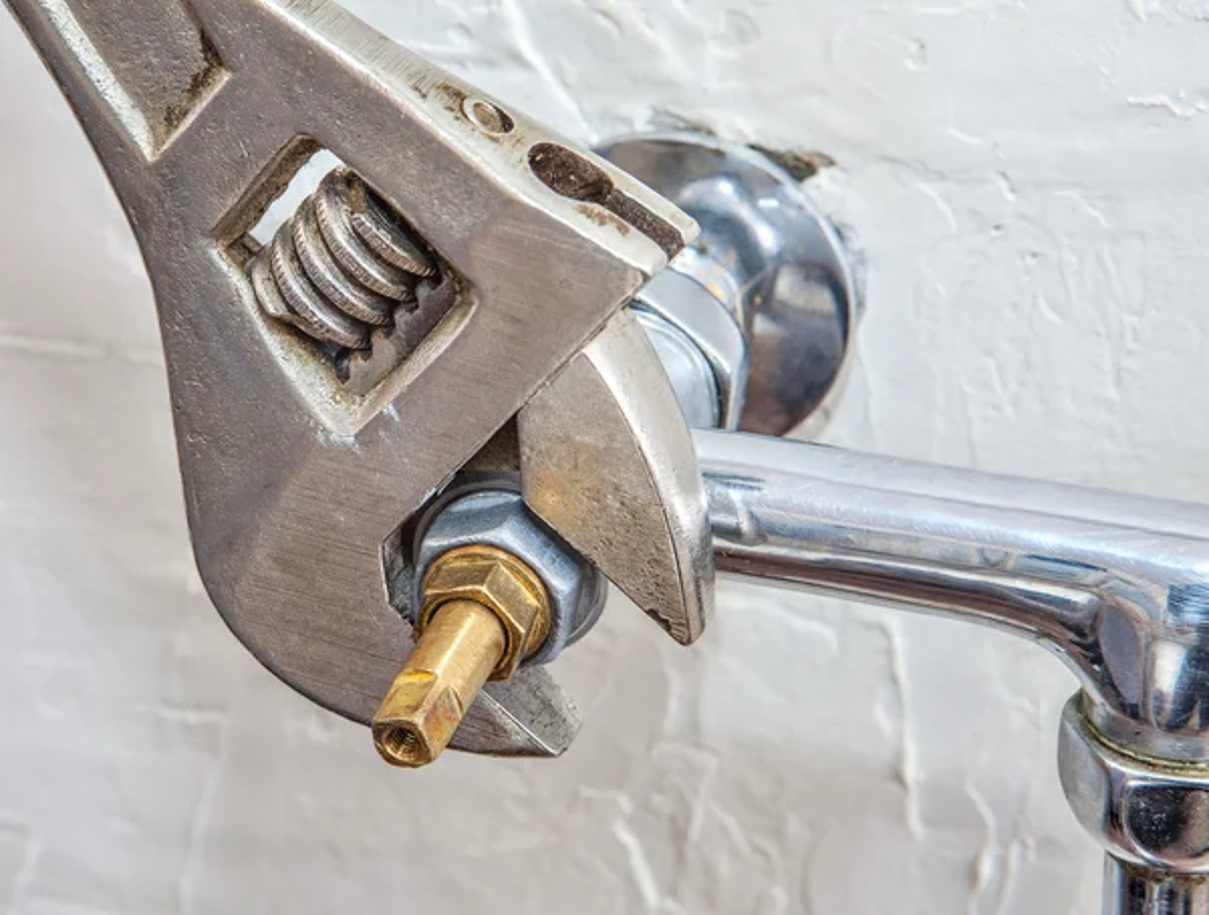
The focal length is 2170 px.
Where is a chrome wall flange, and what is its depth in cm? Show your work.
Position in the image: (756, 267)
Edges: (684, 134), (825, 396)
Span in pixels = sqrt((825 - 684)^2 + (396 - 134)^2) = 298 px
Actual span: about 5.4 cm
Depth = focal length * actual span / span in pixels = 2170 * 5.4 / 298 = 39.3 cm
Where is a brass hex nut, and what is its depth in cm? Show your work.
Position in the image: (494, 595)
Edges: (434, 561), (549, 633)
Span in pixels = sqrt((549 - 434)^2 + (633 - 561)^2) = 136 px
Actual span: about 1.9 cm
Depth = focal length * actual span / span in pixels = 2170 * 1.9 / 136 = 30.3 cm
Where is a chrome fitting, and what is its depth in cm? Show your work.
Position in the image: (528, 549)
Edges: (440, 510), (599, 613)
Span in pixels = sqrt((599 - 440)^2 + (613 - 510)^2) = 189 px
Actual span: about 2.7 cm
Depth = focal length * actual span / span in pixels = 2170 * 2.7 / 189 = 31.0 cm
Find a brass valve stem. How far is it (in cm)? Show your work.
Position in the image: (460, 647)
Edges: (389, 762), (514, 557)
Span in pixels = sqrt((514 - 389)^2 + (762 - 557)^2) = 240 px
Actual span: about 3.3 cm
Depth = focal length * actual span / span in pixels = 2170 * 3.3 / 240 = 29.8 cm
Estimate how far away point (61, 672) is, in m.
0.465
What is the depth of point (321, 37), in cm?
28.9
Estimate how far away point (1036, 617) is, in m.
0.309
